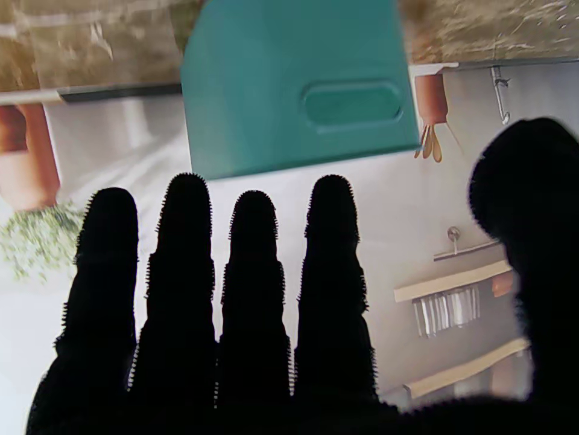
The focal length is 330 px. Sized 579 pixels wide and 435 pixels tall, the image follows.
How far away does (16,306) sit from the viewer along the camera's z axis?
0.465 meters

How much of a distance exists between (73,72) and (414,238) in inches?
25.70

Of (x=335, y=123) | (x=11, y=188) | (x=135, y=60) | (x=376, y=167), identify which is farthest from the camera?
(x=376, y=167)

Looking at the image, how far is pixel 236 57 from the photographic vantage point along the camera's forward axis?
0.733 ft

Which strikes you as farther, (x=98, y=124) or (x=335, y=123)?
(x=98, y=124)

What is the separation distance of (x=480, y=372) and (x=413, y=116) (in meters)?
0.753

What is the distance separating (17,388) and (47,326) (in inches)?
4.26

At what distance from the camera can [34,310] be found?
476 millimetres

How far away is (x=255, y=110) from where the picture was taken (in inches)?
8.75

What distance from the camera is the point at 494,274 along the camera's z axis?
78.5cm

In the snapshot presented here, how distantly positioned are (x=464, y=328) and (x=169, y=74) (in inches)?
30.32

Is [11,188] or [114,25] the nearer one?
[114,25]

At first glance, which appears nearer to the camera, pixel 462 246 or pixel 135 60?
pixel 135 60

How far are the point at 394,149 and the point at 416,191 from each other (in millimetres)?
498

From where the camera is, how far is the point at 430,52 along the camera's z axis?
53.0 cm

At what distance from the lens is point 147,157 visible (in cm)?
51.5

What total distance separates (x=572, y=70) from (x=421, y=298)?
643 mm

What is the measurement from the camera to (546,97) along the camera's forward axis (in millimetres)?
808

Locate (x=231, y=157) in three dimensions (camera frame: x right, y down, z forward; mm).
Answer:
(-44, -45, 245)

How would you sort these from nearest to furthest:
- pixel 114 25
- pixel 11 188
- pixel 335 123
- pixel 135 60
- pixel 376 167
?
pixel 335 123, pixel 114 25, pixel 135 60, pixel 11 188, pixel 376 167

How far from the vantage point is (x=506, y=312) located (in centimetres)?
80.6

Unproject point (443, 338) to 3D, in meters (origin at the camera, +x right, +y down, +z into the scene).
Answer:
(0.325, 0.258, 0.744)

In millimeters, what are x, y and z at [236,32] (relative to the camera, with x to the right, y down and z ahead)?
(-37, -126, 222)
